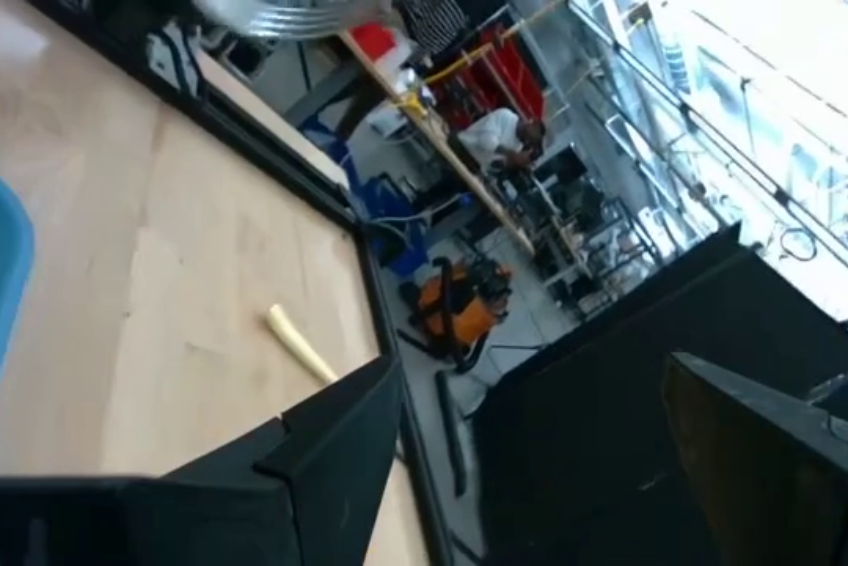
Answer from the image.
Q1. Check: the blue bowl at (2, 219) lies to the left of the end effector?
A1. Yes

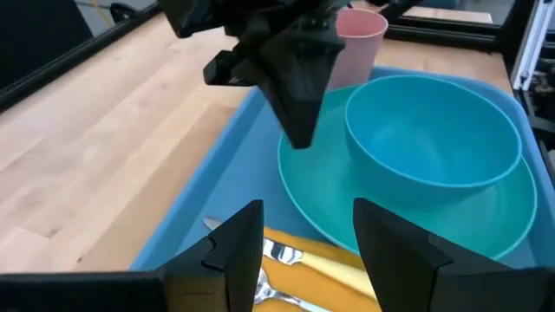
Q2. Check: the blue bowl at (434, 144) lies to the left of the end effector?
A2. No

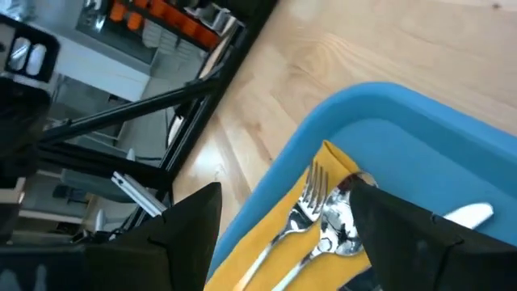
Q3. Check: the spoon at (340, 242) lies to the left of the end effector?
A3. No

